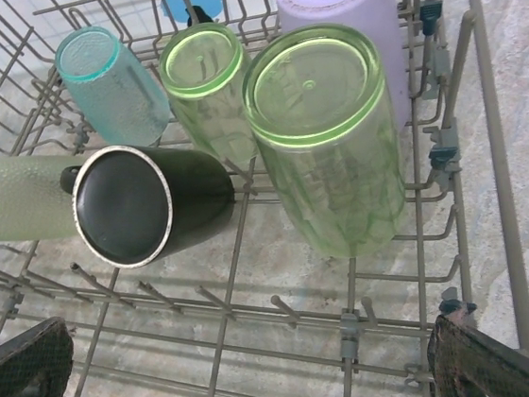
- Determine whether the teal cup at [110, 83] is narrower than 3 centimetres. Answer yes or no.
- No.
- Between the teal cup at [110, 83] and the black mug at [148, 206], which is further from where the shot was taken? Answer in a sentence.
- I'd go with the teal cup.
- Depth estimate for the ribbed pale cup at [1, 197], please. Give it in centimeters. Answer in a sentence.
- I'd say 25.9 centimetres.
